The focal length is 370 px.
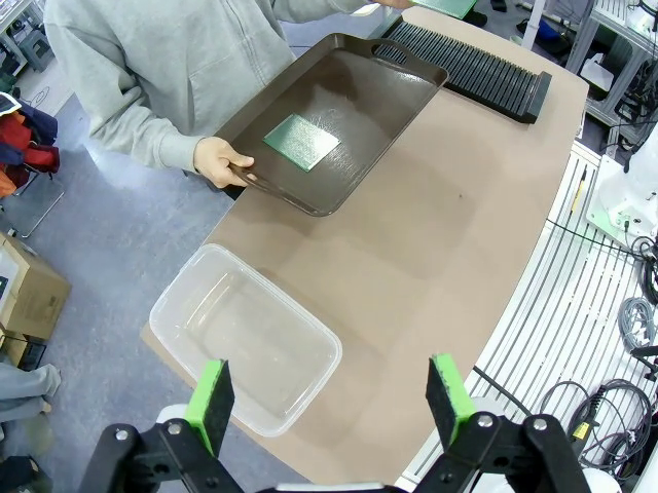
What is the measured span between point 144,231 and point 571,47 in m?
2.945

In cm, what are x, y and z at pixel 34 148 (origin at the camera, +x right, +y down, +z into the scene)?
(-189.5, -65.9, 177.1)

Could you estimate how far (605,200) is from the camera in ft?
2.590

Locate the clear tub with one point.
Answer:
(247,333)

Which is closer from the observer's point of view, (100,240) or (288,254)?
(288,254)

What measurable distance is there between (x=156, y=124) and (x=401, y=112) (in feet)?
1.466

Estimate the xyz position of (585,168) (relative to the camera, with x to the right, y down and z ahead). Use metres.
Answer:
(0.725, -0.233, 0.858)

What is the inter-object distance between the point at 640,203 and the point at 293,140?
2.779 ft

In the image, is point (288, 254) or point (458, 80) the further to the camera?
point (458, 80)

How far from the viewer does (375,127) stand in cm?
60.5

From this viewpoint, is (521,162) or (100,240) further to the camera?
(100,240)

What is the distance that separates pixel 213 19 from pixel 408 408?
0.789m

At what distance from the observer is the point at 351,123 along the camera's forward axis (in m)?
0.621

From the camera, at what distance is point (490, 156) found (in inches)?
29.70

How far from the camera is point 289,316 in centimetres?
69.3

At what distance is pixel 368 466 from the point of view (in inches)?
23.08

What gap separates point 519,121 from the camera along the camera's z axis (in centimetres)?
77.2

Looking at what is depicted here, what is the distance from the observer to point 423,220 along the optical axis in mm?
726
